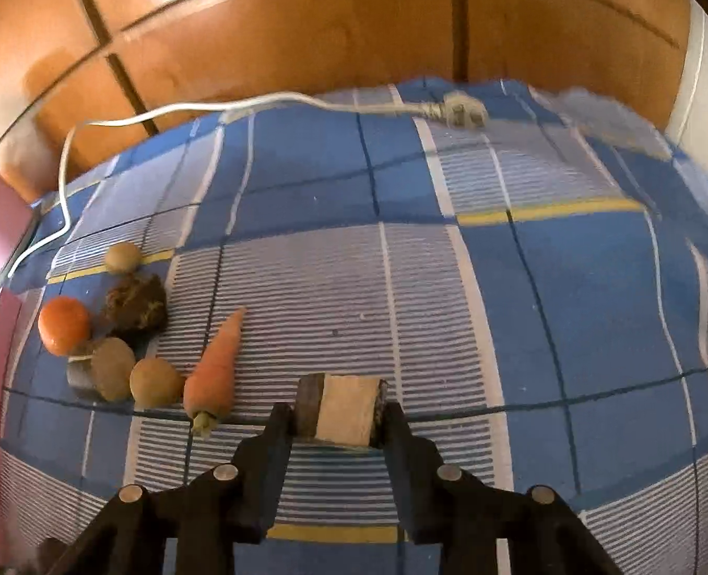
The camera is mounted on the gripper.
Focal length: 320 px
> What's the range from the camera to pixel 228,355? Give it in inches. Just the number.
5.4
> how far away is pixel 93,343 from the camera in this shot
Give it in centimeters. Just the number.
12.0
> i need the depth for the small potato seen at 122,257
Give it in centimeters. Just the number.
17.9
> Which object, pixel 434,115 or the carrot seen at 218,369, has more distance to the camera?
pixel 434,115
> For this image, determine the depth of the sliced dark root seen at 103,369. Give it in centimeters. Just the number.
11.8
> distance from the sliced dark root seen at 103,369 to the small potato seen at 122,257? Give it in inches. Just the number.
3.7
